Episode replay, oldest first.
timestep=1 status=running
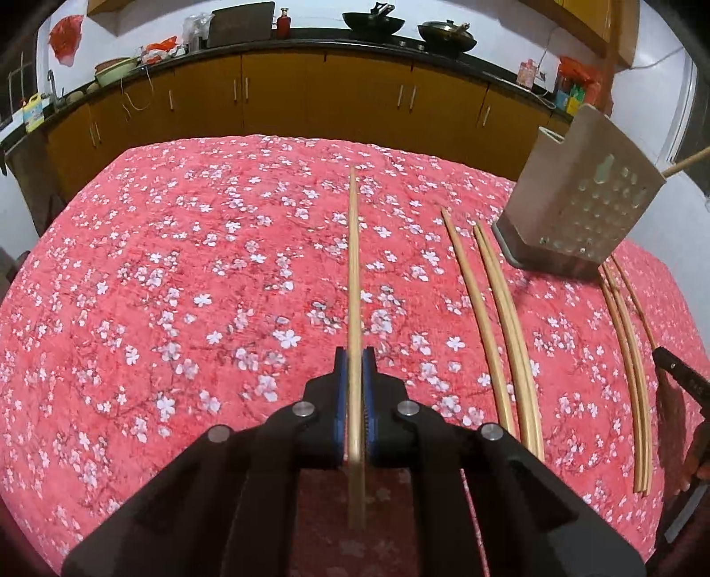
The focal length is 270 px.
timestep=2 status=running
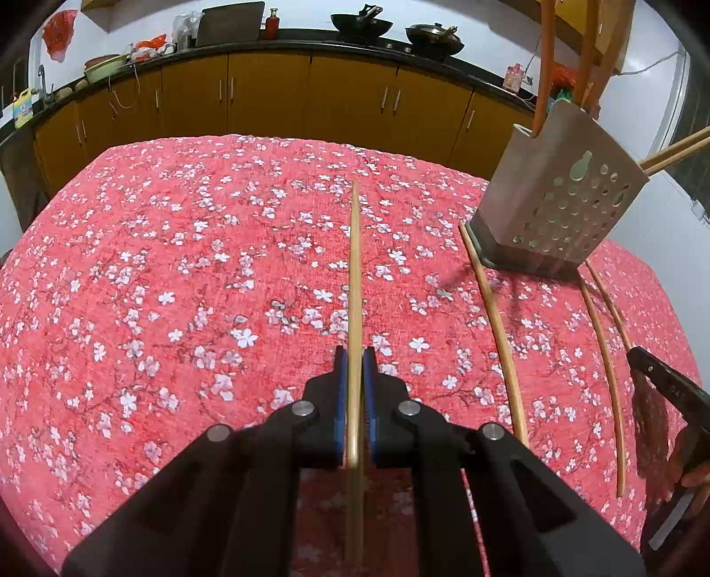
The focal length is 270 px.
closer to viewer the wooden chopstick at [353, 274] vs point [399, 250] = wooden chopstick at [353, 274]
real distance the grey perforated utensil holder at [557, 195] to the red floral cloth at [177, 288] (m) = 0.25
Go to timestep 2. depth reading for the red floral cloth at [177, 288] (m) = 0.14
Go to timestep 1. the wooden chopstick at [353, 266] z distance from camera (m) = 0.16
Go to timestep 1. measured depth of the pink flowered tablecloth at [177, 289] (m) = 0.14
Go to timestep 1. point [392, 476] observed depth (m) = 0.10
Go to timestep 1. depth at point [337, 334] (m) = 0.14
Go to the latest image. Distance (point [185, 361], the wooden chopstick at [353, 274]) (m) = 0.11
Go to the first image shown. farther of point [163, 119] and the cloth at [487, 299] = point [163, 119]
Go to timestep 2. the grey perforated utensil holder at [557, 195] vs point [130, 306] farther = grey perforated utensil holder at [557, 195]
